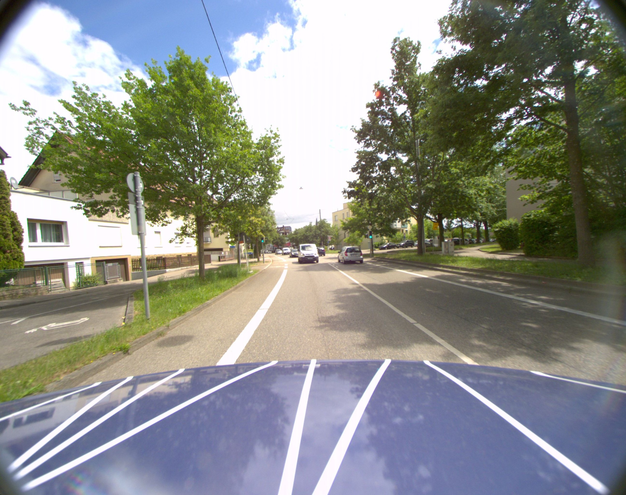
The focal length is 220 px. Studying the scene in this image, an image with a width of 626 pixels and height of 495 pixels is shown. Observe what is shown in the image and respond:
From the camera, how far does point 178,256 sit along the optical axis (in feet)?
83.7

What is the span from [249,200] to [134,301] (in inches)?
328

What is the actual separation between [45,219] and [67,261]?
2796 millimetres

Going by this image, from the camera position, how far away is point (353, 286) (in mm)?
9298

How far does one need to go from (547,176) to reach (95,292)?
2582cm

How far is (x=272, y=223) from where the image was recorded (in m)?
27.9

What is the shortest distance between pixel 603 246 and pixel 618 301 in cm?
809

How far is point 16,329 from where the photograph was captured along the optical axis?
594cm

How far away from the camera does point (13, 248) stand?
10.9 m

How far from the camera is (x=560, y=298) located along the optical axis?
6.13 m

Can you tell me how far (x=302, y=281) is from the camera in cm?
1110

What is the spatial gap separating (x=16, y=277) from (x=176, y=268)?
10169 millimetres

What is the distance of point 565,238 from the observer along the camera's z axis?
11.8m

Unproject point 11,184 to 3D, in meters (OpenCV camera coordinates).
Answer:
(-16.99, -3.68, 12.33)

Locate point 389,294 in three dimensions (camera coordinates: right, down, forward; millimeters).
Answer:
(2626, 1541, 7708)

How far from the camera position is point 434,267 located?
12.9m

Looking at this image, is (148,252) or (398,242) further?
(398,242)

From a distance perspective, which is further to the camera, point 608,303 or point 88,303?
point 88,303

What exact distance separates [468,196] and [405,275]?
7.61 m

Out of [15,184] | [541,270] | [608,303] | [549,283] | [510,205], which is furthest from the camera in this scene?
[510,205]

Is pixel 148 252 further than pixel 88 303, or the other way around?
pixel 148 252

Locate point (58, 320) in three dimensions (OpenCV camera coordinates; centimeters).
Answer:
(-769, 211, 661)

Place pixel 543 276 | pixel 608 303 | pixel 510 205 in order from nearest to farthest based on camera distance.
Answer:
pixel 608 303 → pixel 543 276 → pixel 510 205
